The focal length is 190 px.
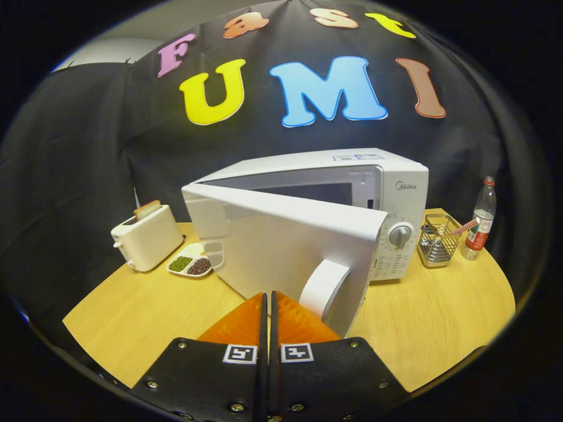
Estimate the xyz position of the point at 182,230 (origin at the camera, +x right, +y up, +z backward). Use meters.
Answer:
(-0.402, -0.089, -0.702)

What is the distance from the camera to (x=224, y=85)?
546 millimetres

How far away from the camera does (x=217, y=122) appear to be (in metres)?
0.613

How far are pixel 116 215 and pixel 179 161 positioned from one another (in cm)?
45.4

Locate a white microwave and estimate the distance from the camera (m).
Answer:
(353,176), 0.250 m

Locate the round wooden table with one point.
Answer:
(435, 329)

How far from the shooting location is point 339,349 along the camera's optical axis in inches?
2.34

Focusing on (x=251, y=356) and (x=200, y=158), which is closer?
(x=251, y=356)

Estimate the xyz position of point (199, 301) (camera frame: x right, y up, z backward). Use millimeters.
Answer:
(-167, -214, -330)

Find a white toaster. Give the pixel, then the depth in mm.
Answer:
(146, 237), 444 mm

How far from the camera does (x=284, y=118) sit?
0.565 metres

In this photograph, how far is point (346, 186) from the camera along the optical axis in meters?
0.259

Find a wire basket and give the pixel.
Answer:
(438, 240)

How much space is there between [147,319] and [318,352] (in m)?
0.416

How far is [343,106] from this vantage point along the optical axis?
0.493 metres

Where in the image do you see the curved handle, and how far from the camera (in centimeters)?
(324,287), 11.7 centimeters

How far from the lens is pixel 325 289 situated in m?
0.116

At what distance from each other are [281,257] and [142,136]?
0.943m

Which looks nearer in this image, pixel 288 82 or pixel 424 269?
pixel 424 269

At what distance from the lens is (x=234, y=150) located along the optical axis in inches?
25.49

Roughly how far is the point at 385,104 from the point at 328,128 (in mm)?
222

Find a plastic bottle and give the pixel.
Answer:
(481, 220)

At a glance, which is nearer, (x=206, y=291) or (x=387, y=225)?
(x=387, y=225)
